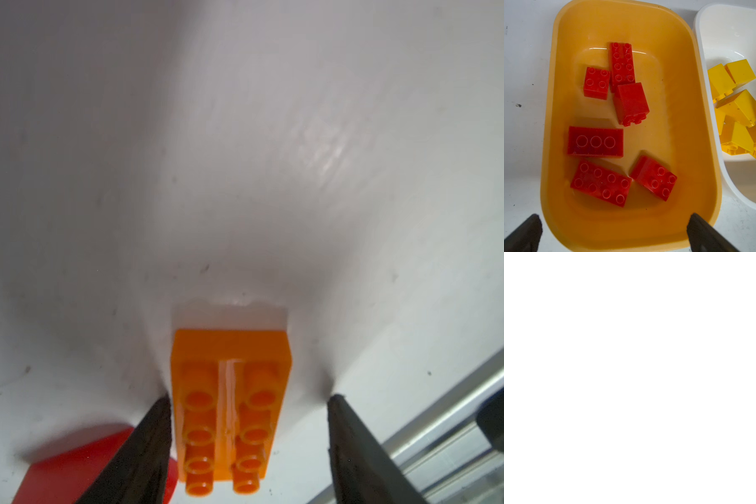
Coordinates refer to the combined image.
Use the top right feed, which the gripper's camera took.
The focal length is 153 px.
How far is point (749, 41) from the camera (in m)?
0.24
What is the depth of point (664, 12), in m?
0.18
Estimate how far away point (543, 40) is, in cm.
22.4
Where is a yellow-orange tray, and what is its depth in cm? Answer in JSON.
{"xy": [674, 35], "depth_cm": 19.7}
